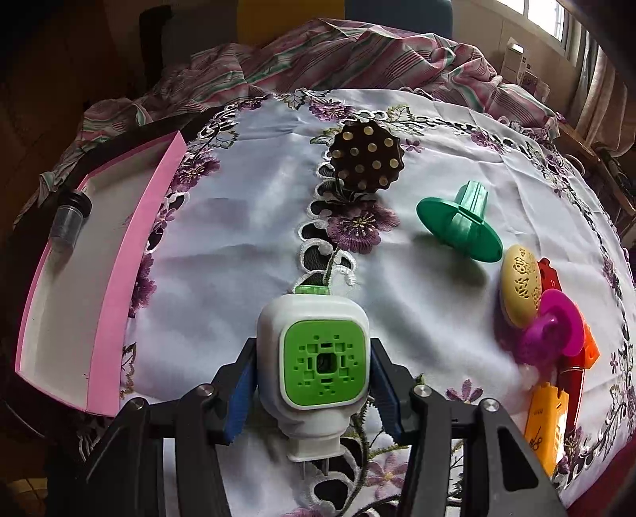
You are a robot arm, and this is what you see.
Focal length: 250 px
The point at (160, 167) is how far from the camera? Answer: Approximately 7.5in
Can you tell how far the point at (297, 70) is from the camera? Answer: Approximately 16.5in
Say the depth of the point at (490, 231). Answer: Approximately 5.5in
10in: is the point at (159, 292) farther than that from the camera? Answer: No
Please compare the point at (518, 319) and the point at (454, 146) and say which is nearer to the camera. Answer: The point at (518, 319)
Quick check: how far is the point at (160, 167) from the point at (518, 319)? Answer: Approximately 13.1in
Can you tell how far the point at (223, 202) is from the camera? Answer: Approximately 7.9in
